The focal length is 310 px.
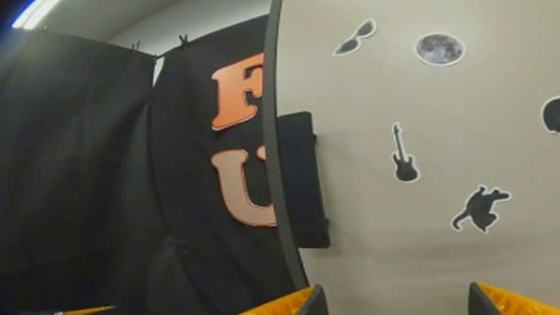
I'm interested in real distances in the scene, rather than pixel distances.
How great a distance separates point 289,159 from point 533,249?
9.50 inches

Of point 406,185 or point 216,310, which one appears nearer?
point 406,185

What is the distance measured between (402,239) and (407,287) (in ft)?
0.181

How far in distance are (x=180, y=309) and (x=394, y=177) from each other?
0.863 meters

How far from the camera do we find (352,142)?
0.260 m

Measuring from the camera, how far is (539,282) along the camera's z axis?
0.528 feet

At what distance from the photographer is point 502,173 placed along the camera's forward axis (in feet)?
0.621

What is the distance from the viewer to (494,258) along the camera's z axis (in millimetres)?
186

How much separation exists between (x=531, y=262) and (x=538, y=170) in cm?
9.7

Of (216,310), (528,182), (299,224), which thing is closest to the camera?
(528,182)

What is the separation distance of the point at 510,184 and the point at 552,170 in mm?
42

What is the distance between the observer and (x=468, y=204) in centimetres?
20.3

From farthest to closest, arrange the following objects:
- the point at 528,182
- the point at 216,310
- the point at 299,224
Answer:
1. the point at 216,310
2. the point at 299,224
3. the point at 528,182

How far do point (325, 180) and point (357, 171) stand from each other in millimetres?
32

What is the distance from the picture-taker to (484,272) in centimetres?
19.0

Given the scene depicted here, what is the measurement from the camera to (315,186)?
0.257m

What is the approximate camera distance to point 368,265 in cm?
24.6

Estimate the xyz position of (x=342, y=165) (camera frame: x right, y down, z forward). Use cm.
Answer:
(5.7, 0.8, 26.3)

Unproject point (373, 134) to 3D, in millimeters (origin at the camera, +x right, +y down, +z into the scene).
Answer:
(82, -23, 251)

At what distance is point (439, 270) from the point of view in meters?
0.212

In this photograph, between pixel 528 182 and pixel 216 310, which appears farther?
pixel 216 310

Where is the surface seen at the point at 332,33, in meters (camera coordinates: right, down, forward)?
(0.045, -0.149, 0.285)
